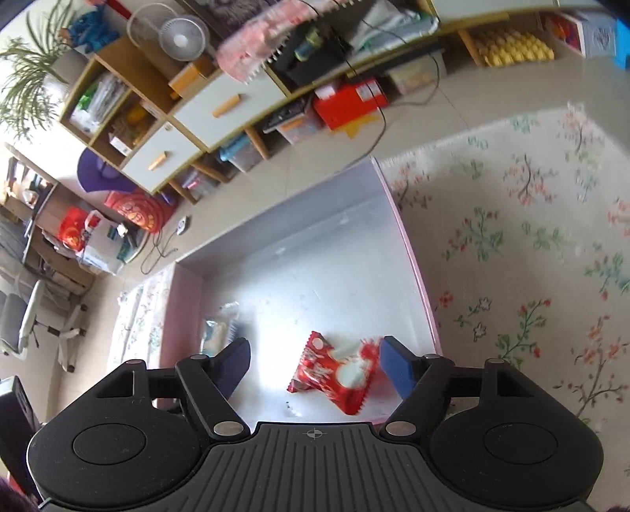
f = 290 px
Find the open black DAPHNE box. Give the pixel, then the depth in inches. not in view
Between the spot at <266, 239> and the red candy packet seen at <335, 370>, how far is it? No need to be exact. 7 inches
